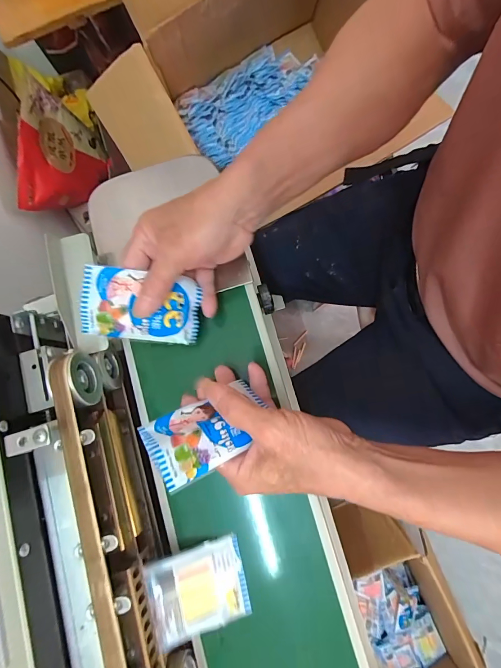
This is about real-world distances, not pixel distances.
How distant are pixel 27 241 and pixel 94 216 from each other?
19.50 inches

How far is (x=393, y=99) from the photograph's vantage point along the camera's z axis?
11.11 inches

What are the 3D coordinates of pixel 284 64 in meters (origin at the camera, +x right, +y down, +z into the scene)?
(0.075, -0.597, 0.747)

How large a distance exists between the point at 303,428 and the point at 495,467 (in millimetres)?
155

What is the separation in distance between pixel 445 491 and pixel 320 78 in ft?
1.056

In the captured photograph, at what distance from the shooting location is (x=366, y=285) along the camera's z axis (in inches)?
20.26

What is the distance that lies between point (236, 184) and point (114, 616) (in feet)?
1.090

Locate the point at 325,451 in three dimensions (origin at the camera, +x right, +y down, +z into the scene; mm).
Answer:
(51, 80, 232)

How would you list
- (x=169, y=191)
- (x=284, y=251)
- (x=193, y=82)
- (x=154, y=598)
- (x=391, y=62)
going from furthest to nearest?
(x=193, y=82), (x=284, y=251), (x=169, y=191), (x=154, y=598), (x=391, y=62)

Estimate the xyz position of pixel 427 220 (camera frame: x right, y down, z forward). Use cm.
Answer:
(17.3, -11.2, 33.1)

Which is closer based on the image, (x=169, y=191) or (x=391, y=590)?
(x=169, y=191)

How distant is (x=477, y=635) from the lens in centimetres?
87.3

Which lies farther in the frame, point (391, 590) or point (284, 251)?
point (391, 590)

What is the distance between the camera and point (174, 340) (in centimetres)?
32.3

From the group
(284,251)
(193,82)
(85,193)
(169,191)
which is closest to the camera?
(169,191)

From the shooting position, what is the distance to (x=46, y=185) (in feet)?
2.348

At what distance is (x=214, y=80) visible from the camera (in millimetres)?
767

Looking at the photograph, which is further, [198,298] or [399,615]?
[399,615]

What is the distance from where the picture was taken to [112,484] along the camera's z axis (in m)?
0.303

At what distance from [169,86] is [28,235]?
449mm

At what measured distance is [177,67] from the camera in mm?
674

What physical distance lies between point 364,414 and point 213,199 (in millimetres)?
354

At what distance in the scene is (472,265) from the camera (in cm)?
27.2
